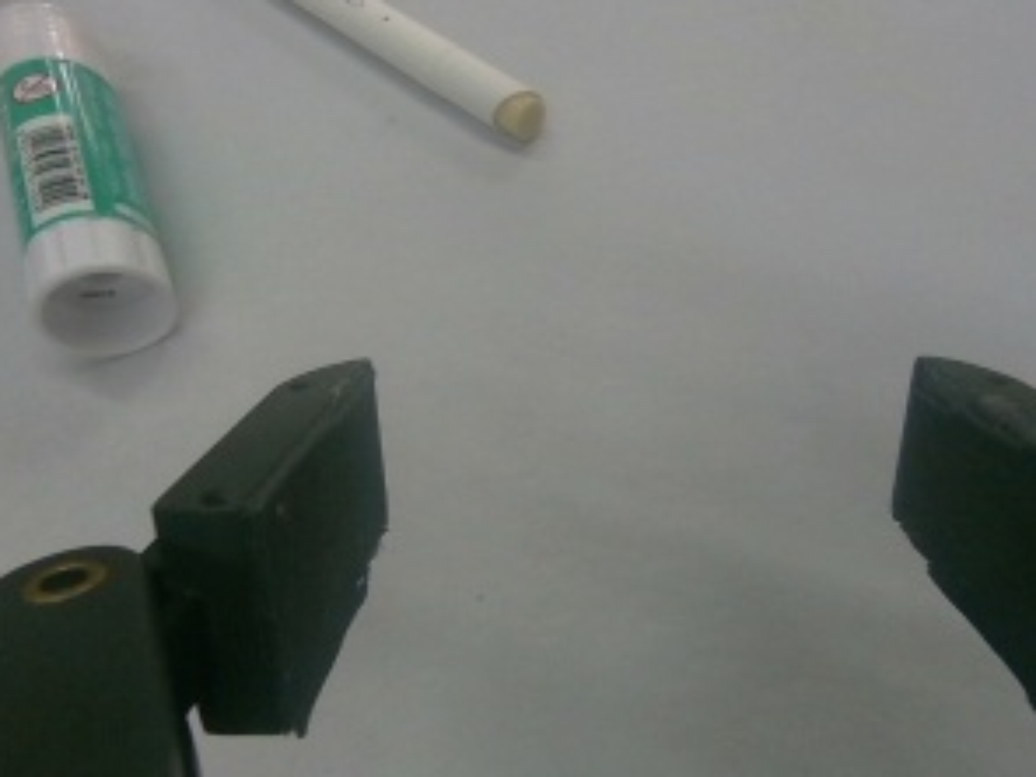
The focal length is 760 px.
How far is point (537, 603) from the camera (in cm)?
13.1
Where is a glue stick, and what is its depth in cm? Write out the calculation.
Position in the image: (99, 292)
Edges: (15, 194), (136, 159)
Span in the image = sqrt((136 - 15)**2 + (194 - 159)**2) = 126 px
Actual span ~ 2.5 cm
Depth = focal length * actual span / span in the image = 760 * 2.5 / 126 = 15.1 cm
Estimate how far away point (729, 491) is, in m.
0.141
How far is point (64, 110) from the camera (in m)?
0.164
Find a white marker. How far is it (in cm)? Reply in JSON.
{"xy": [488, 92], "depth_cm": 18.2}
